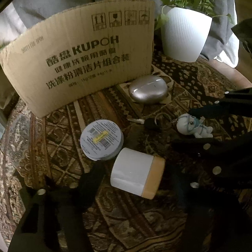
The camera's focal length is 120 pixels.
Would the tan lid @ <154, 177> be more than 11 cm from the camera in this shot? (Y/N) N
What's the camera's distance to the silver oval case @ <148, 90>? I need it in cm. 16.0 cm
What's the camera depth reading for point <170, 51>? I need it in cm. 25.6 cm
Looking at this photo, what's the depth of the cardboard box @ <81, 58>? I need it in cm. 13.7 cm
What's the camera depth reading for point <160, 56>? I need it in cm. 27.6 cm
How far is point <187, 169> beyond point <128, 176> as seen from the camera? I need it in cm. 2.8 cm
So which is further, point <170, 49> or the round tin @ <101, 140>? Point <170, 49>
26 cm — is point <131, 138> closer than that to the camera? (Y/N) Y
